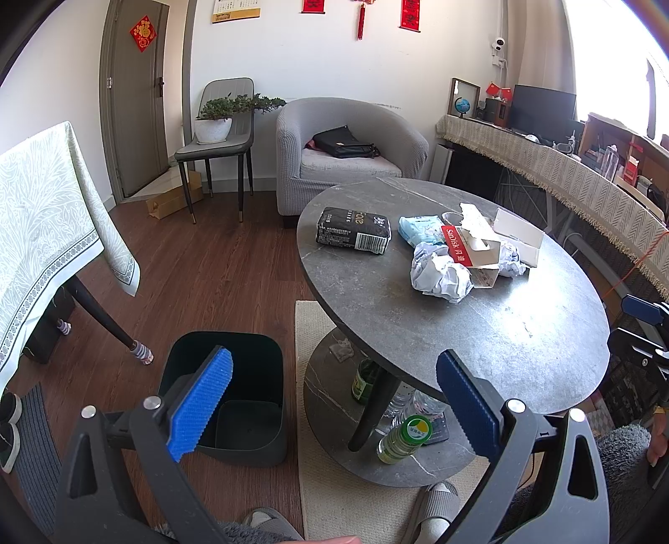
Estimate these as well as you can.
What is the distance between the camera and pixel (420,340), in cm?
17.9 centimeters
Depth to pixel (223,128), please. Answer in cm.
113.3 centimeters
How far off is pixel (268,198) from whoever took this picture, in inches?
63.7 inches
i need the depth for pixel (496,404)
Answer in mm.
66 millimeters
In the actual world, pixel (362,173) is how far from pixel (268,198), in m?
0.771 meters
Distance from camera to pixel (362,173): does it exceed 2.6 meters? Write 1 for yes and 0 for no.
0
